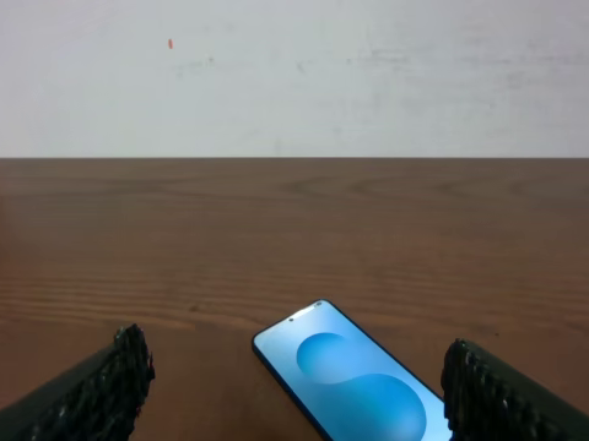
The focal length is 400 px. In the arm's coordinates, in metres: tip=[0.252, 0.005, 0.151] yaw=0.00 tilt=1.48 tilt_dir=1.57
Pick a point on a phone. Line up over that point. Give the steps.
Phone: at (360, 396)
Spot straight below the gripper: below the image
Gap right in the image ≈ 0.040 m
Gap up in the image ≈ 0.099 m
Image right, in the arm's axes = (cos(yaw), sin(yaw)) = (cos(0.00), sin(0.00)) = (1.000, 0.000)
Image up, in the arm's axes = (-sin(yaw), cos(yaw)) = (0.000, 1.000)
Move = gap right * image right + gap up * image up = 0.040 * (1.000, 0.000) + 0.099 * (0.000, 1.000) = (0.040, 0.099) m
New position = tip + move = (0.252, 0.005) + (0.040, 0.099) = (0.292, 0.104) m
Distance to move = sqrt(0.040^2 + 0.099^2) = 0.107 m
Lined up to begin with (within 0.02 m)? 0.107 >= 0.02, so no
